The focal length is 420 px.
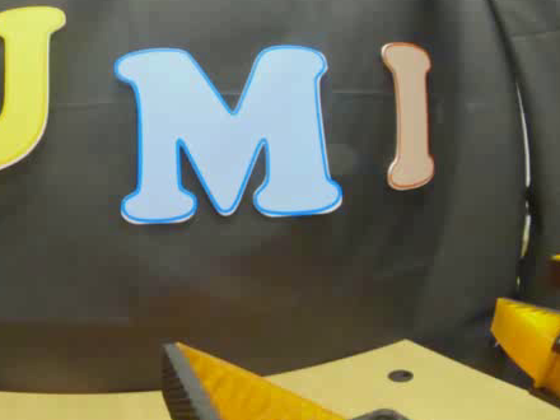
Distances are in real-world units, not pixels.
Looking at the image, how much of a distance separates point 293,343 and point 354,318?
6.14 inches

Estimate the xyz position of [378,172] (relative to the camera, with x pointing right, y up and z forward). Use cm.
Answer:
(21.9, 8.2, 86.5)

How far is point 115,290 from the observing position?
0.65 m

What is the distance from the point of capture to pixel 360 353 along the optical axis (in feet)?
3.00

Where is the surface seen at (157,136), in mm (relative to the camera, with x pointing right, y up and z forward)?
(-202, 139, 648)

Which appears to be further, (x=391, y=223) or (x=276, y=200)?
(x=391, y=223)

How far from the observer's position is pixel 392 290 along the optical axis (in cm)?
92.9

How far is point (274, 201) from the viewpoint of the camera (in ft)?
2.46

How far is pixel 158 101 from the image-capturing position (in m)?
0.65

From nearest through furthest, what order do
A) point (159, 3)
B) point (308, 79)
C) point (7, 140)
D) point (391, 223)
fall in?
point (7, 140), point (159, 3), point (308, 79), point (391, 223)

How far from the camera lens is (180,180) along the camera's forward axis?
2.200 ft

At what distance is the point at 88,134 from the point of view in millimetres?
615

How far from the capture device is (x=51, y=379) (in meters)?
0.61

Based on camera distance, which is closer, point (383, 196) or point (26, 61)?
point (26, 61)

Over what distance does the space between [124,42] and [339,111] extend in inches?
17.57

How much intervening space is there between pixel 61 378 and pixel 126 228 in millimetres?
347

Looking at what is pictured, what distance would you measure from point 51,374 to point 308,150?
0.67 metres
